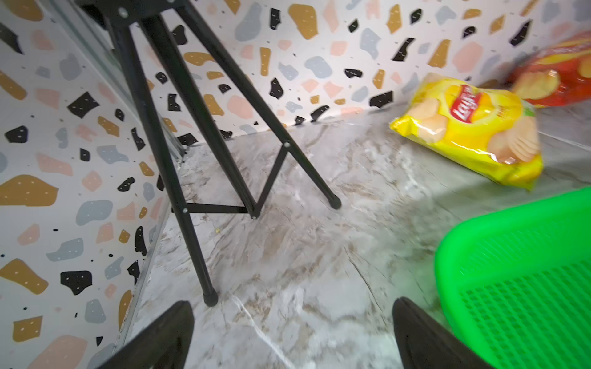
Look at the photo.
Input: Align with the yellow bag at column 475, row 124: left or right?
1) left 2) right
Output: 2) right
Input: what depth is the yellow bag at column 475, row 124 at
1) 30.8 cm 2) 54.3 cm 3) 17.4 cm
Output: 1) 30.8 cm
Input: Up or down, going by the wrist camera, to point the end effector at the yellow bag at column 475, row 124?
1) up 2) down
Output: 1) up
